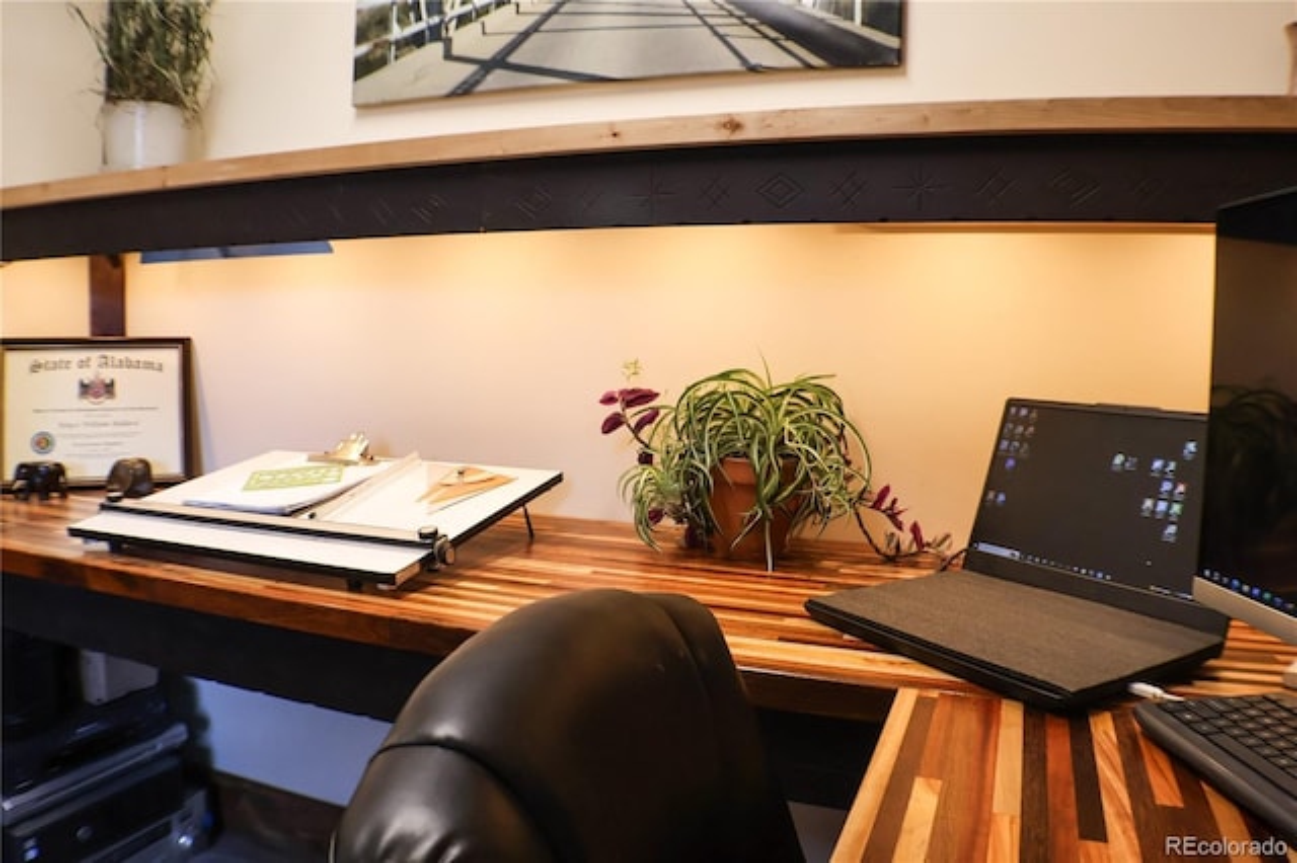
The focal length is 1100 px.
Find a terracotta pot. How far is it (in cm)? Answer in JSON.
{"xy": [738, 509], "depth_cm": 153.9}
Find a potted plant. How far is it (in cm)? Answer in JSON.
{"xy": [750, 464], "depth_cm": 151.2}
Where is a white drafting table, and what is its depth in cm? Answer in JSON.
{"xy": [325, 527], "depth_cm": 149.5}
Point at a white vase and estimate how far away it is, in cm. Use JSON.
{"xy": [142, 134], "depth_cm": 204.4}
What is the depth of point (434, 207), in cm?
162.2
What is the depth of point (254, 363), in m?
2.114
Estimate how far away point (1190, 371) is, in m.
1.528
